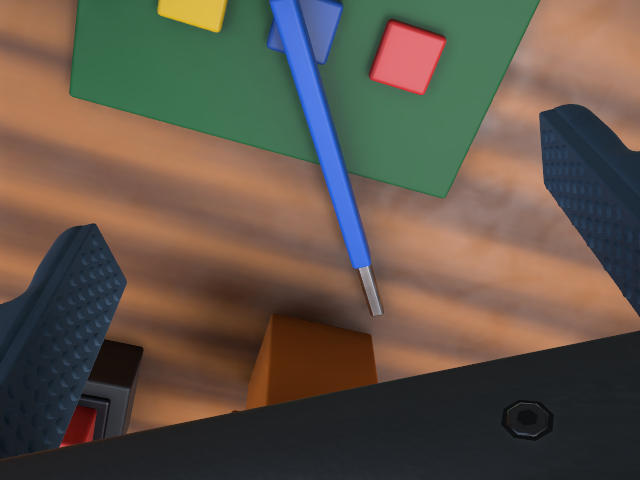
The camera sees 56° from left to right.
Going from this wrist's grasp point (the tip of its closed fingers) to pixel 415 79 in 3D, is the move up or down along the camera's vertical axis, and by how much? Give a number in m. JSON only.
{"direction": "up", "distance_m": 0.059}

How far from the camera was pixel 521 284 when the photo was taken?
13.20 inches

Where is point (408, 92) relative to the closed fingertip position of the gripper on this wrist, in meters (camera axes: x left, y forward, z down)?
(-0.040, 0.114, -0.056)

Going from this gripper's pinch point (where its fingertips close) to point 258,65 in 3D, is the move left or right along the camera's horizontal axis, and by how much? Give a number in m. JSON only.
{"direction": "left", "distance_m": 0.026}

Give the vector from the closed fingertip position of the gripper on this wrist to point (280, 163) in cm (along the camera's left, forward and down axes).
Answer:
(1.8, 14.0, -2.8)

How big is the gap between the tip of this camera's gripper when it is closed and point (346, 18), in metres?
0.13

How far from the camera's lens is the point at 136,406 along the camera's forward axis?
14.97 inches

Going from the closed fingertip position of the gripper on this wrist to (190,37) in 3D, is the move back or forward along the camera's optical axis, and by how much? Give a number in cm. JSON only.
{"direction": "forward", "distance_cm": 9.9}

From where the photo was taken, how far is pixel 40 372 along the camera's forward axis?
117 millimetres

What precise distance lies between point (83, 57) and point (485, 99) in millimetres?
174

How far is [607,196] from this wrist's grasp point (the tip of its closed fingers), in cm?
6.8

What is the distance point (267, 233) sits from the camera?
314 mm

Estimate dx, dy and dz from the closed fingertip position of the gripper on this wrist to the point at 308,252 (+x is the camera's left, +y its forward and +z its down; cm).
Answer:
(0.5, 16.8, 1.6)

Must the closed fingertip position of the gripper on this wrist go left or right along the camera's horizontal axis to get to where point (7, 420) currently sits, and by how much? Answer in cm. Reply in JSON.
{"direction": "left", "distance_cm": 5.4}

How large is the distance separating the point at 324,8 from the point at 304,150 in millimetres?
65

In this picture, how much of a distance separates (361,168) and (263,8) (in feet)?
0.28

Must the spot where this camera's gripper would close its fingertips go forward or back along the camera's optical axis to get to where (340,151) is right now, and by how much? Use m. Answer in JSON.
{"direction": "forward", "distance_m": 0.119}

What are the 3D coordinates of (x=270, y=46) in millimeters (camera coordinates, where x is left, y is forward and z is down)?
(20, 249, -79)

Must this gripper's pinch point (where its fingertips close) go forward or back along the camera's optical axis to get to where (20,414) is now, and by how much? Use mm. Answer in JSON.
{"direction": "back", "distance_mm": 43}

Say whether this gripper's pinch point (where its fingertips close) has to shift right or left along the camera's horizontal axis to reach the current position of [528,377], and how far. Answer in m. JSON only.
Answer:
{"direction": "right", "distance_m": 0.022}
